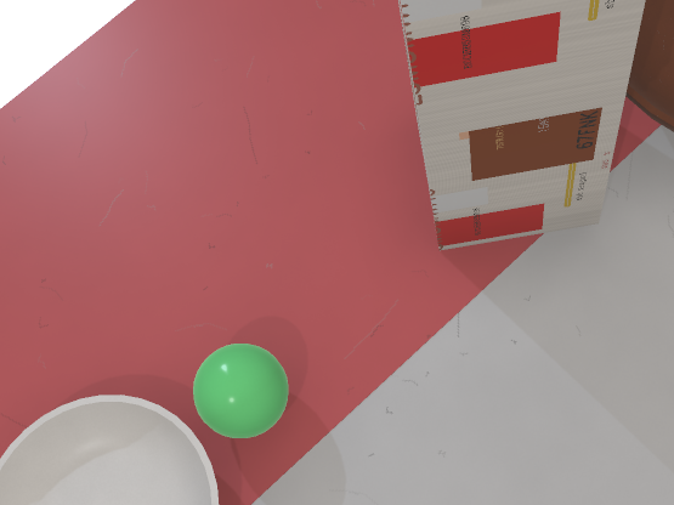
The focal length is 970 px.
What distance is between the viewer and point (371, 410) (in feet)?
1.36

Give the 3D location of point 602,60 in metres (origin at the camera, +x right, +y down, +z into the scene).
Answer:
(0.086, -0.062, 0.317)

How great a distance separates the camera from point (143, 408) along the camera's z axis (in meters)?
0.41

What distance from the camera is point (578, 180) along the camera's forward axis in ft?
1.29

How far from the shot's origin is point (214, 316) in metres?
0.45

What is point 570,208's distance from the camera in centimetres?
41.5

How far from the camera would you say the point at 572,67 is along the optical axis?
0.32m

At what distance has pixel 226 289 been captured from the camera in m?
0.45

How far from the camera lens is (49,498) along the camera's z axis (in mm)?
418

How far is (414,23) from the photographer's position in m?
0.29
